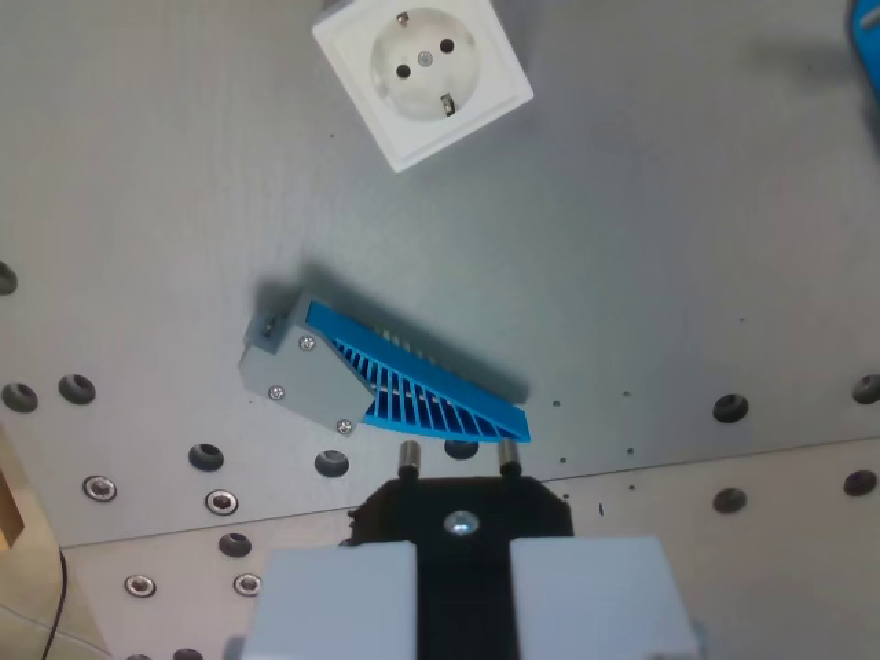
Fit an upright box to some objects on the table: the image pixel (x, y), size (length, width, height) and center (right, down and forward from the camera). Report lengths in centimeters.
- blue plastic part: [414, 395]; [12.2, 3.3, 3.4]; [-1.4, 2.8, 40.6] cm

